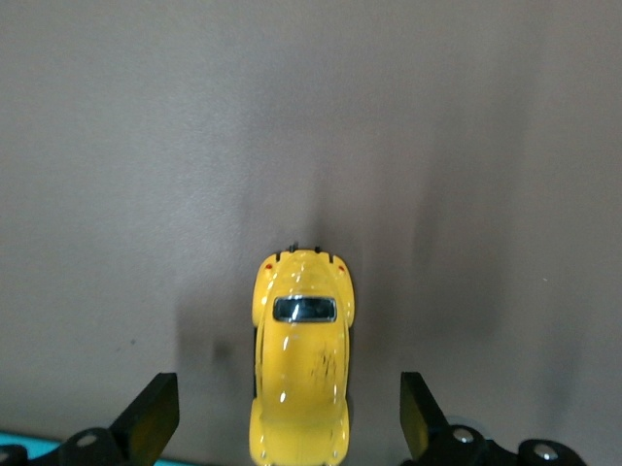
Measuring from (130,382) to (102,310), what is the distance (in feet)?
0.125

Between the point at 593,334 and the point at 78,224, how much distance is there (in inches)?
10.20

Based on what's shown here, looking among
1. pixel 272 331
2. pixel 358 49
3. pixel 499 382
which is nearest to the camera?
pixel 272 331

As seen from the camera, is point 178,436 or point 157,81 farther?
point 178,436

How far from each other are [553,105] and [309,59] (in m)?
0.117

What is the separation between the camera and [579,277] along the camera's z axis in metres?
0.186

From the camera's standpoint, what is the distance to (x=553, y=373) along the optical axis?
0.632 feet

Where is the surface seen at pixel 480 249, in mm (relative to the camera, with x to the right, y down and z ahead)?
(81, 6, 182)

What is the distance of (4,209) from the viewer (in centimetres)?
17.2

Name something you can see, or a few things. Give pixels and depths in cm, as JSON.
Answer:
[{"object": "car", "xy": [300, 369], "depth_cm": 14.9}]

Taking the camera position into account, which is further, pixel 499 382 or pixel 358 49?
pixel 499 382

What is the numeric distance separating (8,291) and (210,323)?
0.095 meters

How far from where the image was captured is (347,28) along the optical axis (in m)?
0.169

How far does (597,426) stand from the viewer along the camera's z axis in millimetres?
197

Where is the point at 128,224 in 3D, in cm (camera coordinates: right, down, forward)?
(-8.6, -0.6, 17.4)

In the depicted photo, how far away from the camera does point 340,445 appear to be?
160 millimetres

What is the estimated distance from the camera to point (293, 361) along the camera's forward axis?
0.488ft

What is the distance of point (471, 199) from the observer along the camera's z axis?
18.0 cm
